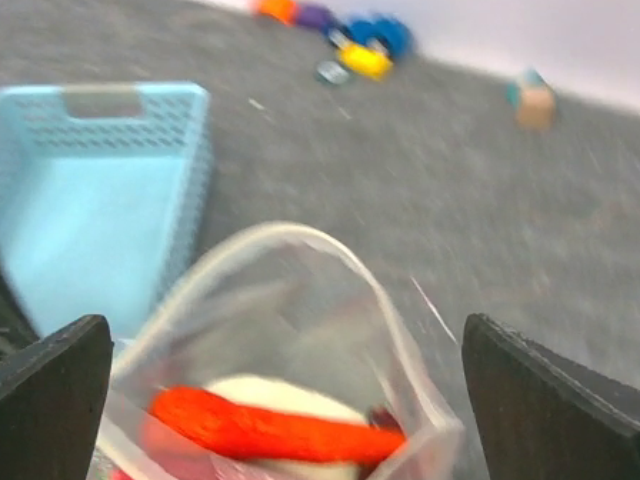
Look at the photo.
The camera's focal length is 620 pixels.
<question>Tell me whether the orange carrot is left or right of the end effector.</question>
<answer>Left</answer>
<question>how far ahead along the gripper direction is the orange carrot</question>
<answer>4.8 cm</answer>
